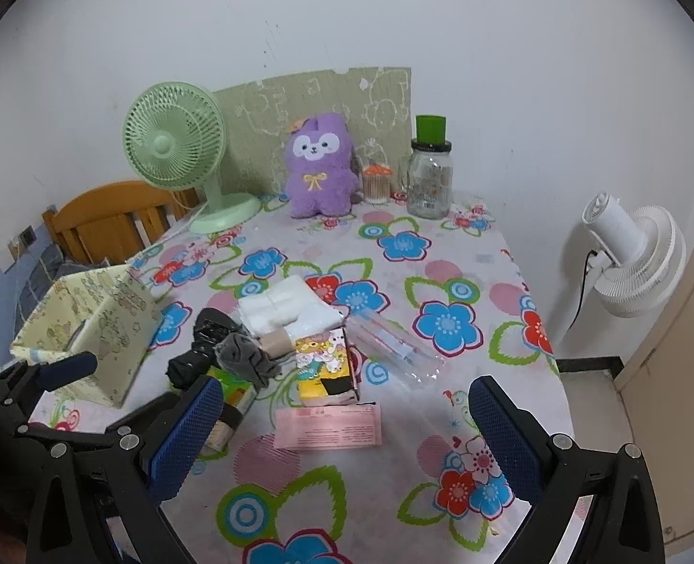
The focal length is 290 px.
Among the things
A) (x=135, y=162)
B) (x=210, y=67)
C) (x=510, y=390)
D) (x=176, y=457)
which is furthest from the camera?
(x=210, y=67)

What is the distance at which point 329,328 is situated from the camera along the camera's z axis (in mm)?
307

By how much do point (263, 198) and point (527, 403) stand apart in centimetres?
65.5

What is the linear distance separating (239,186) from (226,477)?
2.151 ft

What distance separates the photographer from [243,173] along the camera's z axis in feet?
2.153

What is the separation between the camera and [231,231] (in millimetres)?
543

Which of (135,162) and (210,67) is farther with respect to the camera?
(210,67)

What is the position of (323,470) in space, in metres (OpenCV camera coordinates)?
(-0.019, 0.150, 0.199)

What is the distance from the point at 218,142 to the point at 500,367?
1.729 ft

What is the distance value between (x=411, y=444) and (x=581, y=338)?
1.023 metres

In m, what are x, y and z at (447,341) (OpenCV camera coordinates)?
(0.107, 0.063, 0.295)

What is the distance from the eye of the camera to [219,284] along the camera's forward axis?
0.408 m

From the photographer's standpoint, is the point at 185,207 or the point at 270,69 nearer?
the point at 270,69

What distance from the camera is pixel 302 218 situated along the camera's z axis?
554mm

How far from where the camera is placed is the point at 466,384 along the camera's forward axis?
0.251 meters

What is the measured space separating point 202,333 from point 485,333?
311 mm

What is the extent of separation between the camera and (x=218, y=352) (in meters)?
0.256

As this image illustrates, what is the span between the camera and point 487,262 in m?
0.400

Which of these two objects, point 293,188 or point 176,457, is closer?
point 176,457

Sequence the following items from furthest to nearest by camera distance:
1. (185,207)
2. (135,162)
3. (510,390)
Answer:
1. (185,207)
2. (135,162)
3. (510,390)

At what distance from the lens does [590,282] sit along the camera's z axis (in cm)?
50.5

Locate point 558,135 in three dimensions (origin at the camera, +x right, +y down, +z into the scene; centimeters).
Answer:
(47.2, -33.4, 47.2)

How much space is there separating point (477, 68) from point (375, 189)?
1.141 feet
